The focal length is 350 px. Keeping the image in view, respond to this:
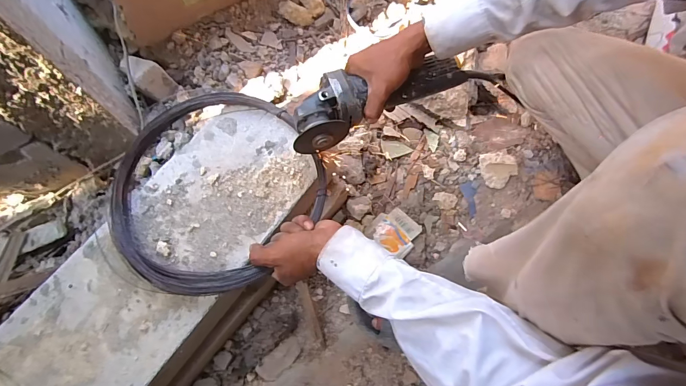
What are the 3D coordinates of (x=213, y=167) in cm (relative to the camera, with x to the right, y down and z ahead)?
(-19.2, -3.8, 52.0)

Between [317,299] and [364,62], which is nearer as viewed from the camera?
[364,62]

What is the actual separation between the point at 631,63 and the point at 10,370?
846 millimetres

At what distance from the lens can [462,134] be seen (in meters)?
0.700

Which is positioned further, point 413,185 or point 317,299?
point 413,185

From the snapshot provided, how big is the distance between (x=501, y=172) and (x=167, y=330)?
0.604 m

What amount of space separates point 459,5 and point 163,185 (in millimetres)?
747

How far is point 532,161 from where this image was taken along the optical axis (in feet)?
2.308

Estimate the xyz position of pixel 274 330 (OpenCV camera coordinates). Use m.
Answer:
(-0.104, 0.209, 0.534)

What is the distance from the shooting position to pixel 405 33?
44.6 centimetres

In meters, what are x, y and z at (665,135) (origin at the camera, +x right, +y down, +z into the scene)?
(0.162, -0.029, 0.175)

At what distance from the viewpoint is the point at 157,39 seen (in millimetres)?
737

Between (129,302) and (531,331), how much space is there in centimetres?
46.3

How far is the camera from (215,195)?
50.3cm

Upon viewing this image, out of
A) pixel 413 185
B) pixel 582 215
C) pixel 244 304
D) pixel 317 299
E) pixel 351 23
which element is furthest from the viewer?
pixel 351 23

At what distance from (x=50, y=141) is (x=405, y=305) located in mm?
611

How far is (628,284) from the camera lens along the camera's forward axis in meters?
0.192

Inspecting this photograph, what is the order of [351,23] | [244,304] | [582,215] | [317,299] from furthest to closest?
[351,23]
[317,299]
[244,304]
[582,215]

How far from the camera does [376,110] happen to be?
18.82 inches

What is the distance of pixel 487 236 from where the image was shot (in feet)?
2.095

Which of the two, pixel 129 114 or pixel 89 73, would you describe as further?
pixel 129 114

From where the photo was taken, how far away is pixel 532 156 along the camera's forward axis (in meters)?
0.708

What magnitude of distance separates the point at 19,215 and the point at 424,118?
775 millimetres
